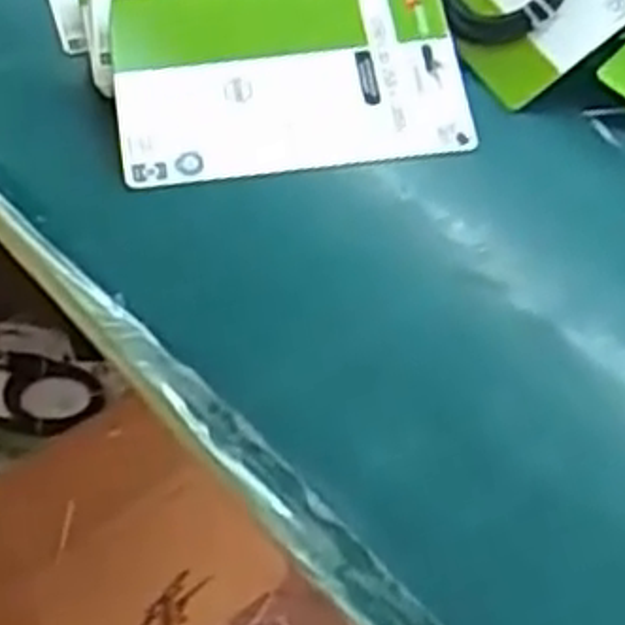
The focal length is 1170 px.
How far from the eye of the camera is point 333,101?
0.61 metres

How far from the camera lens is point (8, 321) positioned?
3.531 ft

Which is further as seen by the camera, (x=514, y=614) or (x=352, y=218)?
(x=352, y=218)

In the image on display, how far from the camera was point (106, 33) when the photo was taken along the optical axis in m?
0.63

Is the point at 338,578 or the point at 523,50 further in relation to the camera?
the point at 523,50

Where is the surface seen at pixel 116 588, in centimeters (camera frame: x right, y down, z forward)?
(-16.3, 22.7, 97.7)

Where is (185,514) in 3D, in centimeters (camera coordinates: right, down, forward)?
(-10.6, 16.8, 98.9)

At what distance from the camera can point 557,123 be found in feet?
2.05

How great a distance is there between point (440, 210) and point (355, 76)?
93 millimetres

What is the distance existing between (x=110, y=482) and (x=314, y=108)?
0.38 m

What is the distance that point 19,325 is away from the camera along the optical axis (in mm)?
1069

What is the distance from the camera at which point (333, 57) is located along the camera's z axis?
24.35 inches

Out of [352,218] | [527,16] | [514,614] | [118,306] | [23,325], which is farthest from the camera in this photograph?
[23,325]

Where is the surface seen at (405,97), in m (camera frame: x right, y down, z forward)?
(0.049, -0.115, 0.618)

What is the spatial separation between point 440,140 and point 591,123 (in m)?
0.08

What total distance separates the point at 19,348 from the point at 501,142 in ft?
1.87

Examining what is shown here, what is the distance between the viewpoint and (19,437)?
0.93m

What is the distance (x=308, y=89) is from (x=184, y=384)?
7.66 inches

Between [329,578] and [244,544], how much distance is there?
68.8 cm

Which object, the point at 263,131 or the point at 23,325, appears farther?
the point at 23,325

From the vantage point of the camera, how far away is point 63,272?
1.718ft

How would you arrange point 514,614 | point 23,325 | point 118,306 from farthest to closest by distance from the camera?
point 23,325
point 118,306
point 514,614

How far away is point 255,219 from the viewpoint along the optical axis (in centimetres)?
57.7
